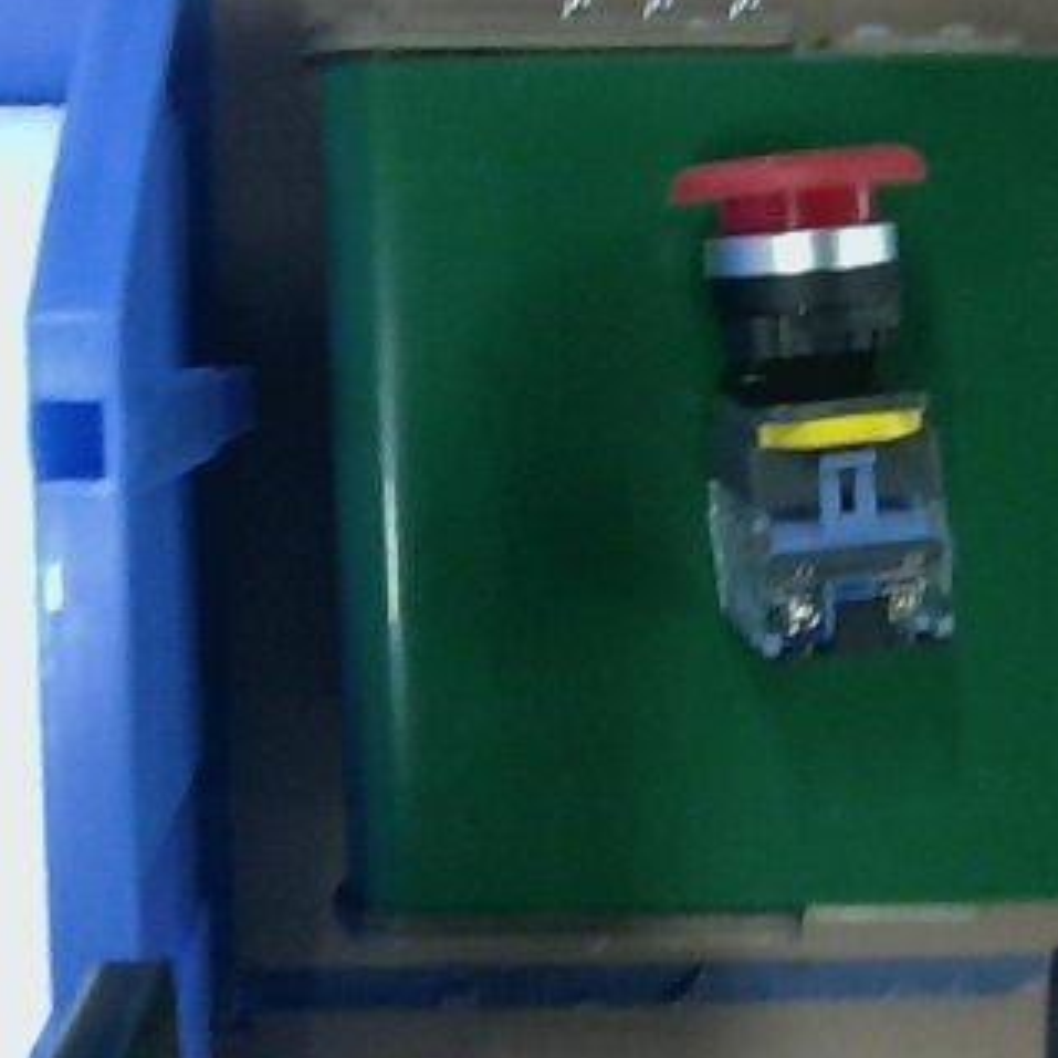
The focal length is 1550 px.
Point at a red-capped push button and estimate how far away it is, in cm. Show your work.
Location: (800, 190)
Edge pixels: (678, 202), (916, 180)
Size in pixels = √((916 - 678)² + (202 - 180)²) = 239 px
True size ≈ 4.3 cm
Distance = focal length × true size / size in pixels = 1550 × 4.3 / 239 = 27.9 cm
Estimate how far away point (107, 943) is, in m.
0.21
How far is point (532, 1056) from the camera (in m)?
0.36
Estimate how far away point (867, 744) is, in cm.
28.3
